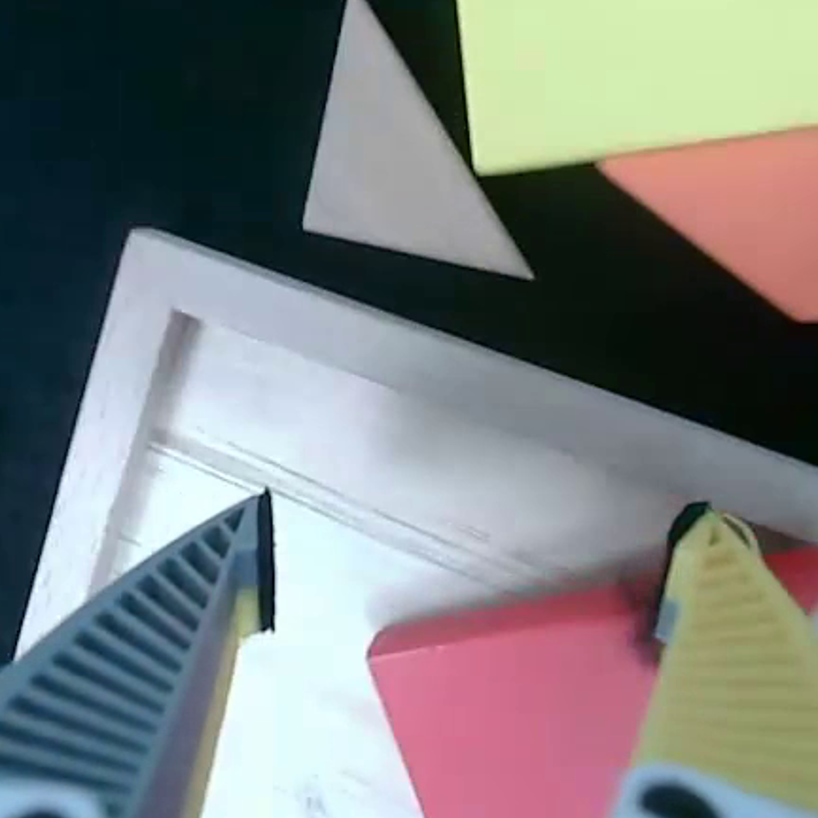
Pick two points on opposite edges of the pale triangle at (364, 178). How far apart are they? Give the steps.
Physical size ≈ 2.4 cm
Edge pixels: (303, 216), (445, 129)
Size in the image = sqrt((445 - 303)^2 + (216 - 129)^2) = 167 px
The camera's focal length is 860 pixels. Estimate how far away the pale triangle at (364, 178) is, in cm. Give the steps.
Distance = focal length * physical size / size in the image = 860 * 2.4 / 167 = 12.4 cm
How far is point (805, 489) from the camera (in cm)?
11.6
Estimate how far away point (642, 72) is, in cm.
11.5
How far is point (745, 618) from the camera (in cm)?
9.8
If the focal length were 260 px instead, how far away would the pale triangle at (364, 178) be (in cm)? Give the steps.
Distance = focal length * physical size / size in the image = 260 * 2.4 / 167 = 3.7 cm
